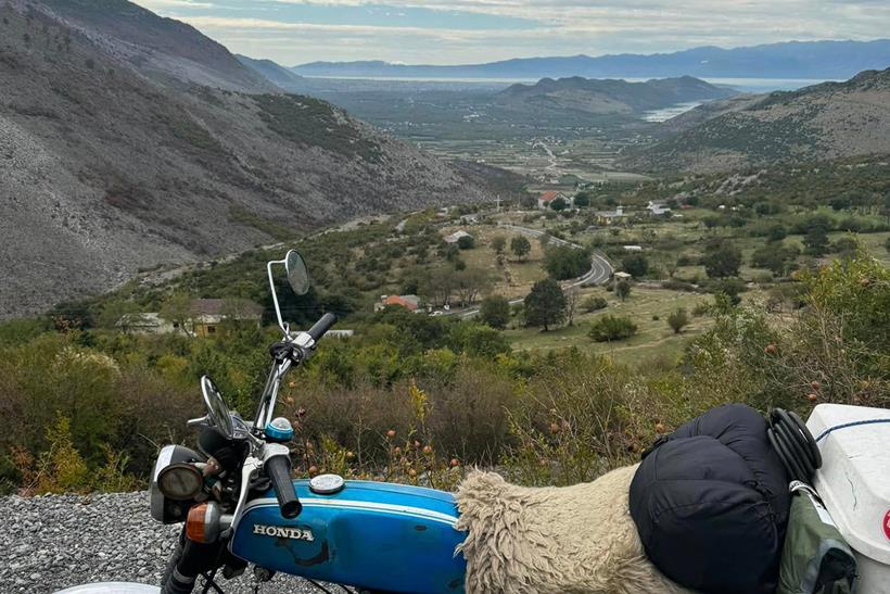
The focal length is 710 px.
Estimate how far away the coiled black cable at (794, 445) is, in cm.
210.4
